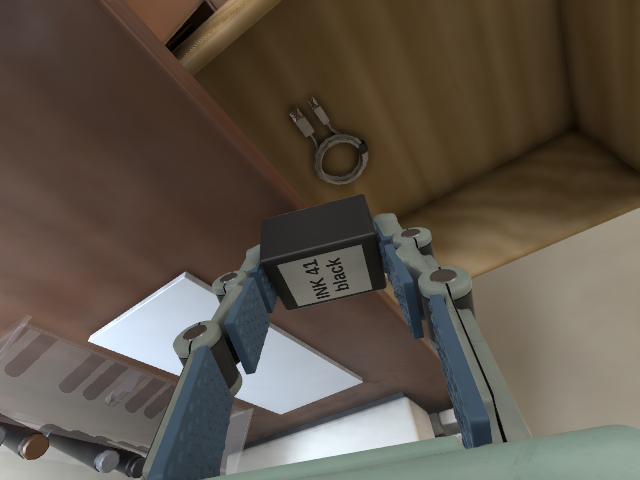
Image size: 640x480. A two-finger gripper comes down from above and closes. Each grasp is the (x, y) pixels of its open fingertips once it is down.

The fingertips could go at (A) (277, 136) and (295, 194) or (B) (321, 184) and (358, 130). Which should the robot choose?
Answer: B

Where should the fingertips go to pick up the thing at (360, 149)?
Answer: [[307, 160], [369, 140]]

